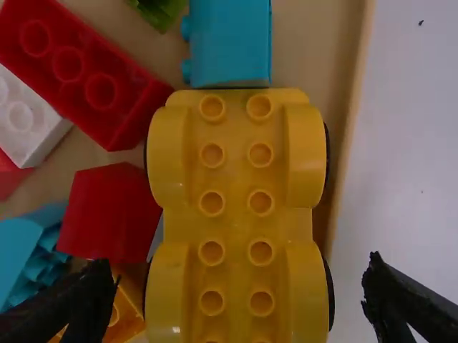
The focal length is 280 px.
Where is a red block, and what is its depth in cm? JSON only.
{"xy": [111, 210], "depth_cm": 9.7}
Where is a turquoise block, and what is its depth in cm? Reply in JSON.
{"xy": [227, 43], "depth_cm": 8.7}
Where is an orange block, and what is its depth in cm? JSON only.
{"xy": [127, 311], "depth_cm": 11.1}
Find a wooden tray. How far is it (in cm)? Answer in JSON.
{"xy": [348, 136], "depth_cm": 10.7}
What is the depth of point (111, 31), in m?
0.121
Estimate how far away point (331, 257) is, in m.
0.120
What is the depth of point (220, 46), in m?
0.088
